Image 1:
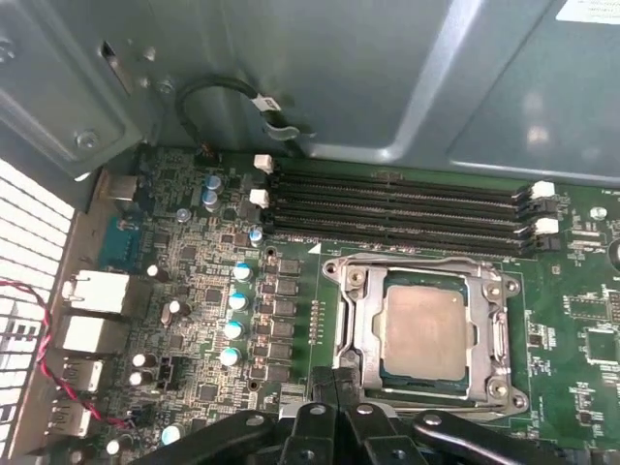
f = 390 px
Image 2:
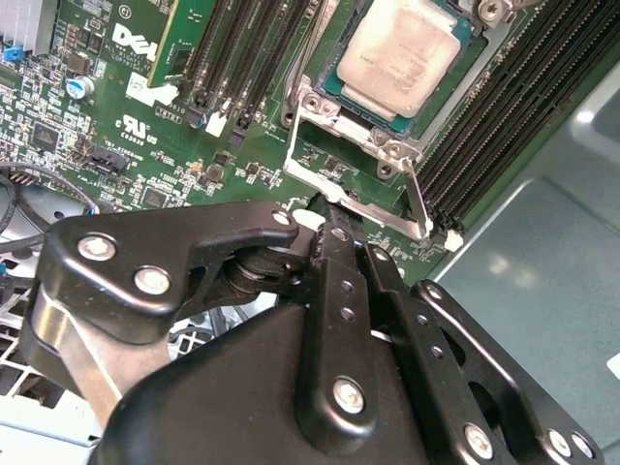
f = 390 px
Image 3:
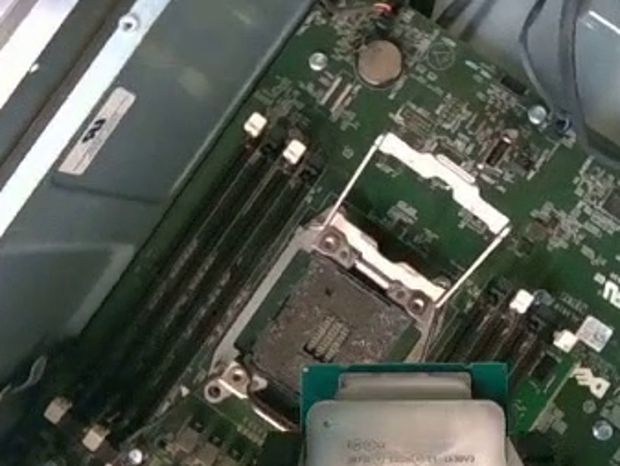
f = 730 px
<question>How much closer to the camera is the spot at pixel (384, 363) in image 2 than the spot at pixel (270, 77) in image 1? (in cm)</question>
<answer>8.3</answer>
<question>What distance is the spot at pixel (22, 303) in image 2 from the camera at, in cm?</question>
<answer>21.4</answer>
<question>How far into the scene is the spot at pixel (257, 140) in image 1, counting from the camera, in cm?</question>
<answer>20.9</answer>
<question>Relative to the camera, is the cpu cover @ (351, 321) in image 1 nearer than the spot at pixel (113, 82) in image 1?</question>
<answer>no</answer>
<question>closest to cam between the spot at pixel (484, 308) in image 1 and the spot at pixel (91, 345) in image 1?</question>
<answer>spot at pixel (91, 345) in image 1</answer>
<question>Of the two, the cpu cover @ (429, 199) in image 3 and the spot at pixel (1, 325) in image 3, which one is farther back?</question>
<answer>cpu cover @ (429, 199) in image 3</answer>
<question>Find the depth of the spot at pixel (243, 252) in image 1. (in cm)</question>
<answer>20.1</answer>
